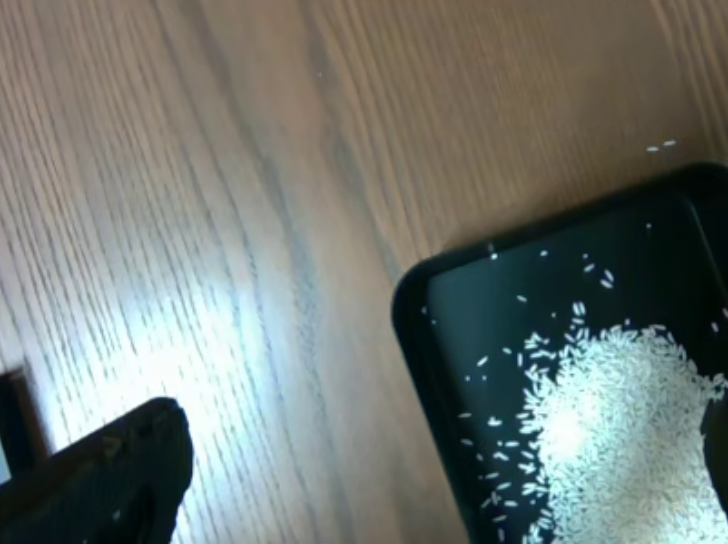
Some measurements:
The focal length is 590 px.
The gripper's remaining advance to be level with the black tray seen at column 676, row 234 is 8in.
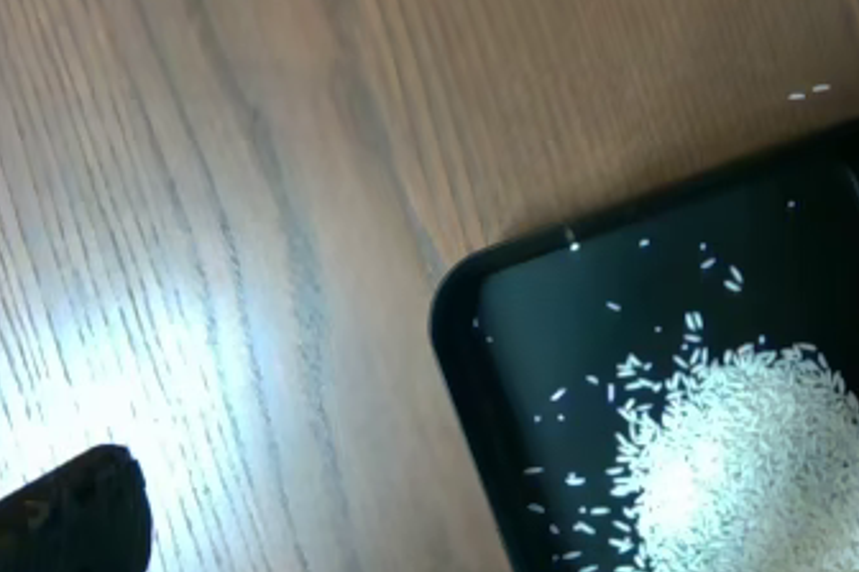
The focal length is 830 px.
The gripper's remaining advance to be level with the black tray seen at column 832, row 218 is 8in.
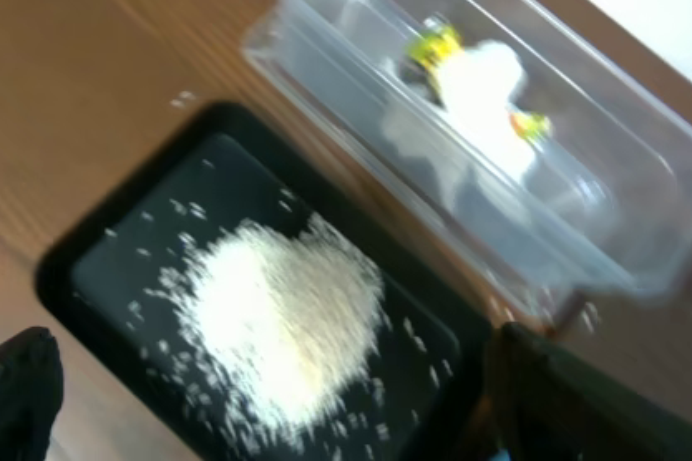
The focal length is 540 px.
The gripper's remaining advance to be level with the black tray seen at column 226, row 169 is 12in.
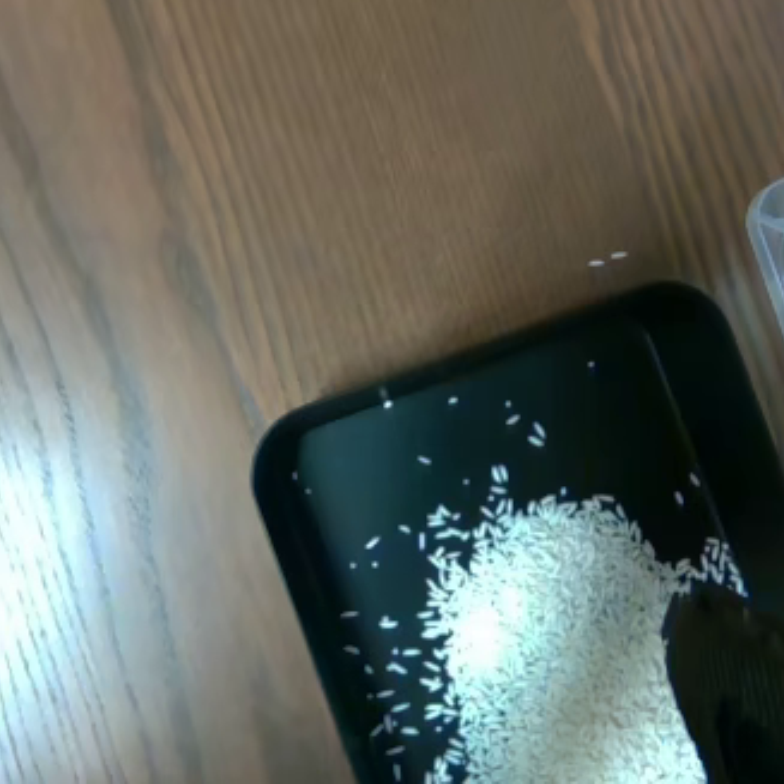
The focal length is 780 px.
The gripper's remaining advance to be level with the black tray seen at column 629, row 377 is 8in.
